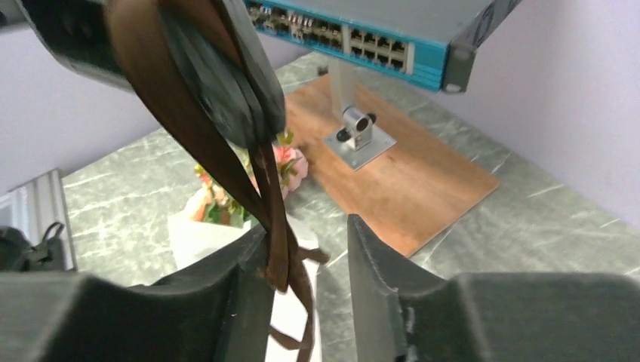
The spot at pixel (438, 64) has a depth from the camera of 25 centimetres.
From where the picture was taken, the spot at pixel (466, 47) is about 24 centimetres away.
The straight-line distance between the spot at pixel (466, 47) and the spot at pixel (20, 327) is 27 centimetres.
Looking through the camera, the spot at pixel (373, 348) is about 7 centimetres away.
The estimated depth of the spot at pixel (20, 327) from the camera is 3 centimetres.
The Euclidean distance from the spot at pixel (574, 233) to the spot at pixel (373, 348) measures 53 centimetres.
